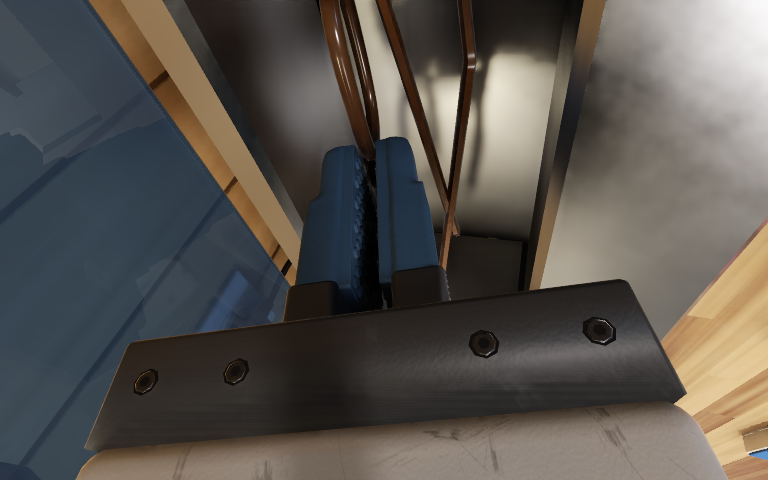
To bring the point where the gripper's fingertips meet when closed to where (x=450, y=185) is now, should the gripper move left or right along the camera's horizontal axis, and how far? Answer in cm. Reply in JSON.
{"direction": "right", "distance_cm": 2.6}

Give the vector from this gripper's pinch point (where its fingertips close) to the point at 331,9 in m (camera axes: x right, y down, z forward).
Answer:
(-0.010, -0.036, -0.041)

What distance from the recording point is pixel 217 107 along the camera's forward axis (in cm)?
10.7

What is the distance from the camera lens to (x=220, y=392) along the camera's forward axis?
6.5 cm

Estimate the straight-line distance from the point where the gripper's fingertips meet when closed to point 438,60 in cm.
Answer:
5.7

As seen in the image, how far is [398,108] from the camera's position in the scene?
6.56 inches

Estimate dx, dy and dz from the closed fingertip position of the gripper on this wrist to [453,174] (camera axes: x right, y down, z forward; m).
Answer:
(0.026, -0.004, 0.001)

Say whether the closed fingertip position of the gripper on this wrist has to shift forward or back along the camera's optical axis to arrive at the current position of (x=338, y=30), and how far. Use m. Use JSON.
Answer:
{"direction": "back", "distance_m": 0.040}

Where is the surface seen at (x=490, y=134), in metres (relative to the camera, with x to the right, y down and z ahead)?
(0.046, -0.045, 0.163)

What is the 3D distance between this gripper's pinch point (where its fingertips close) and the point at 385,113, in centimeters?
5.6

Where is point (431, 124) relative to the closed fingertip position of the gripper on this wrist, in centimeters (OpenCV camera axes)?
(2.3, -3.3, 3.8)

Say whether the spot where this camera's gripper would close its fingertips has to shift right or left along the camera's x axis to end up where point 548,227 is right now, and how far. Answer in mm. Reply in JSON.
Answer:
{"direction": "right", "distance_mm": 49}

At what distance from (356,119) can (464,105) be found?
0.105 feet

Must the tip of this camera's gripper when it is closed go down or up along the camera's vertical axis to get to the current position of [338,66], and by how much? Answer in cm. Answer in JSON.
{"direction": "up", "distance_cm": 2.5}

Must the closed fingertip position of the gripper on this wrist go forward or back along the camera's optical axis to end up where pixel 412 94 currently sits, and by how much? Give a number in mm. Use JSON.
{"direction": "back", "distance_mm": 23}

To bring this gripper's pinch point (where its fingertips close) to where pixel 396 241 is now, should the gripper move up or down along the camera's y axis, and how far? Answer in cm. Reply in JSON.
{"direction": "down", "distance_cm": 1.9}

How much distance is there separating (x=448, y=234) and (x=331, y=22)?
9.0 cm

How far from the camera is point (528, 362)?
0.06 m

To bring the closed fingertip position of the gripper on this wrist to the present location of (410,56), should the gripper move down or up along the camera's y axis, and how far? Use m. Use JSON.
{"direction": "up", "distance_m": 0.053}

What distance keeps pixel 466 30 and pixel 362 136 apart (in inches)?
1.53
